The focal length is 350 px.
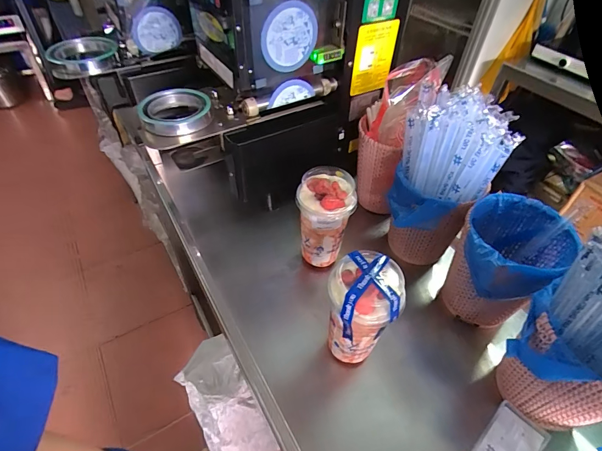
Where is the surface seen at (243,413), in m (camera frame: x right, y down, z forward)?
(-0.114, 0.373, 0.695)

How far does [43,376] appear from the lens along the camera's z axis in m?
0.289

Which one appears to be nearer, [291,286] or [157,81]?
[291,286]

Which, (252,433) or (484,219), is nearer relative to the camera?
(484,219)

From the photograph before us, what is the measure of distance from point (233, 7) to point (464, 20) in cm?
177.7

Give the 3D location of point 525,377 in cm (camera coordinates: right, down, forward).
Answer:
(27.9, 18.8, 43.6)

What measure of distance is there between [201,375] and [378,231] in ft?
1.619

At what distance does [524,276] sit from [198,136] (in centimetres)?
51.6

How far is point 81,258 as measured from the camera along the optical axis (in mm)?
1630

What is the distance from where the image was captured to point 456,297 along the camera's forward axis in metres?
0.560

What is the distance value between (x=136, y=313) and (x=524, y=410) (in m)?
1.405

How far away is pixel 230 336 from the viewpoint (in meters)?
0.489

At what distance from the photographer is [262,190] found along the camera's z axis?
767 mm

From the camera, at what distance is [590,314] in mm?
339

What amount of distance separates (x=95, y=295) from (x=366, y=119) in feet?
4.737

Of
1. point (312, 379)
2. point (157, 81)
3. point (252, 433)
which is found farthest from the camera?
point (157, 81)

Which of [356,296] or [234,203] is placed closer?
[356,296]

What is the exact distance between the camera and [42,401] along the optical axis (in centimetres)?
28.3

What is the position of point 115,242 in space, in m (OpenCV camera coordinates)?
(-0.874, 0.079, 1.656)

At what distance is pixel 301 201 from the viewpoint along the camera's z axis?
53.1cm

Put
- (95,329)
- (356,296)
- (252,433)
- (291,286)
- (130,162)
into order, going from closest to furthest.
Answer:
(356,296) < (291,286) < (252,433) < (130,162) < (95,329)

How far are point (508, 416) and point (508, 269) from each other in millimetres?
204

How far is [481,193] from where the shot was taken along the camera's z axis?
0.527 meters
